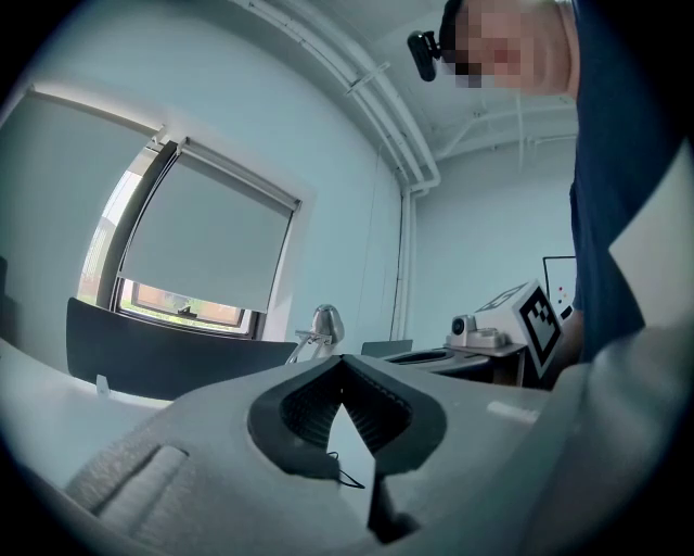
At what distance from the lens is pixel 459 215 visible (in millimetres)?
1599

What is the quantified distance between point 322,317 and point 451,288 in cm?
163.4

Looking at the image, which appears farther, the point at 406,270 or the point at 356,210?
the point at 406,270

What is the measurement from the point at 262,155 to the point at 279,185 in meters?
0.21

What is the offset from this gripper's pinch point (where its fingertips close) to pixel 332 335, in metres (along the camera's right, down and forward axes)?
(-0.031, 0.044, 0.148)

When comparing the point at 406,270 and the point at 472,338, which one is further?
the point at 406,270

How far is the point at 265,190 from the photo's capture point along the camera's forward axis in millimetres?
806

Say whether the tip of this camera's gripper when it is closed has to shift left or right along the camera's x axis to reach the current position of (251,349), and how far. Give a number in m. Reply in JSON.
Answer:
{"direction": "left", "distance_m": 0.340}

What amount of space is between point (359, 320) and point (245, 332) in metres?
0.71

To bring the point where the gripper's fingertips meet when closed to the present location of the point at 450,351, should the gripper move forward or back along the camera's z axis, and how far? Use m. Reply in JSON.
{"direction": "forward", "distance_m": 0.021}

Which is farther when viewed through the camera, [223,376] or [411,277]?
[411,277]

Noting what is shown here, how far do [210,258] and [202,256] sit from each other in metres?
0.04

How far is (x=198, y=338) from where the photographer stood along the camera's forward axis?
0.38 meters

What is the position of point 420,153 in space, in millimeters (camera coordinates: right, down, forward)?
(912, -1516, 1655)

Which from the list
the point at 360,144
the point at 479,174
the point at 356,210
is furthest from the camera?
the point at 479,174

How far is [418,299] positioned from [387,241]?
0.70 metres

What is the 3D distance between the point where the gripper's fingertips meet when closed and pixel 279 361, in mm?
593

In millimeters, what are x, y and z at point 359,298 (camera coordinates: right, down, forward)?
(88, 152, 1108)

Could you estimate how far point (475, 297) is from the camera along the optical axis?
131.2cm

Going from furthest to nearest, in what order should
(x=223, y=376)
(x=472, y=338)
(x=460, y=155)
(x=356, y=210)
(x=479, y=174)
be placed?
(x=460, y=155)
(x=479, y=174)
(x=356, y=210)
(x=223, y=376)
(x=472, y=338)

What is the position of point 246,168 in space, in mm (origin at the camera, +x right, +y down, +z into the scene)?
(-537, -576, 709)

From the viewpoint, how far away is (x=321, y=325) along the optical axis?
10.19 inches

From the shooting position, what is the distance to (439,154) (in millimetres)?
1587

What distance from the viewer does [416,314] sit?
5.278 ft

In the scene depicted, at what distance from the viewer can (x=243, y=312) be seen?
982mm

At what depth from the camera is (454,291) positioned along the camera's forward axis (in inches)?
57.04

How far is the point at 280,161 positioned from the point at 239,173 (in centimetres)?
22.9
